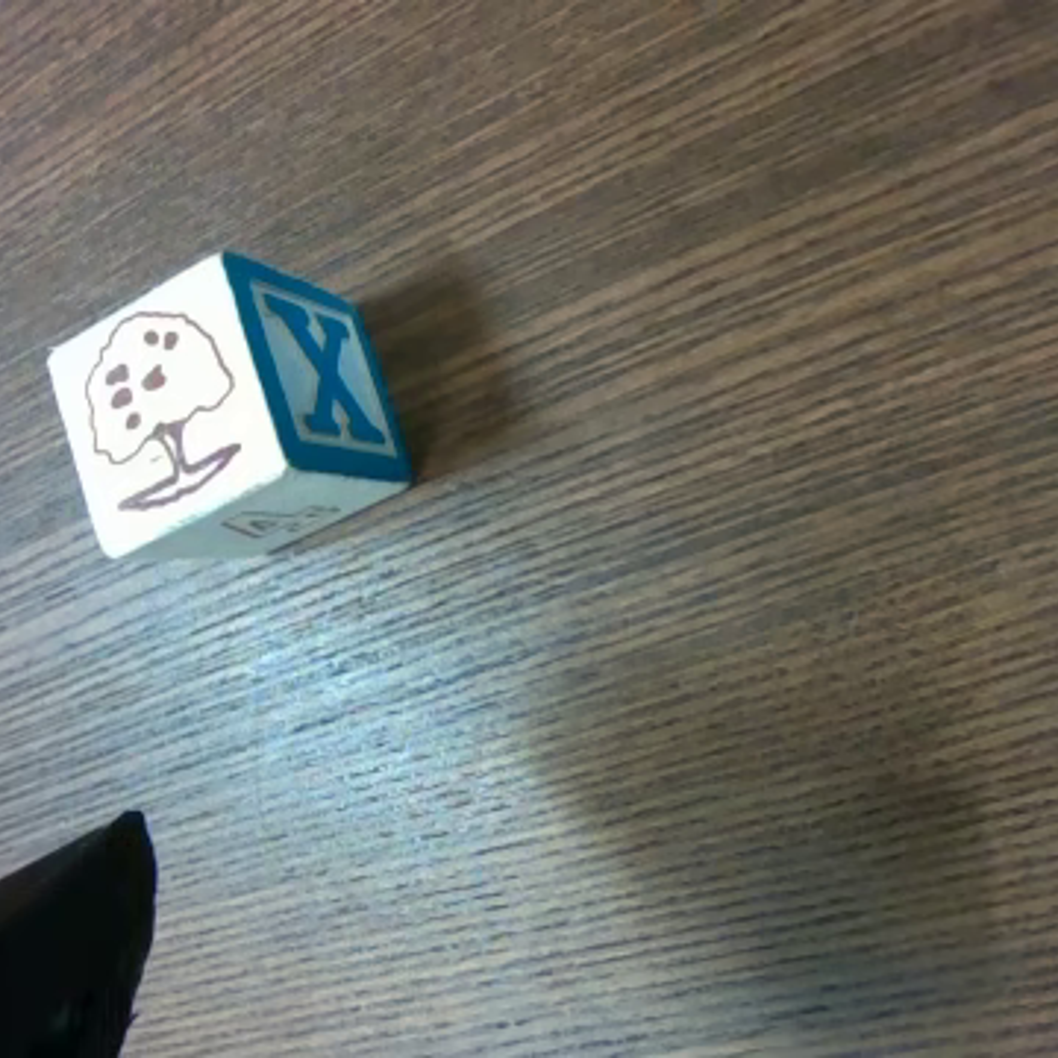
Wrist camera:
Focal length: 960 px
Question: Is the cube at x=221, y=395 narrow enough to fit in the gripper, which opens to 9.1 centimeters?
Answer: Yes

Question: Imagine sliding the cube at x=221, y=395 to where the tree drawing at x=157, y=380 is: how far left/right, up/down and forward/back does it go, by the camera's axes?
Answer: 0.9 centimeters to the left, 0.2 centimeters up, 0.3 centimeters forward

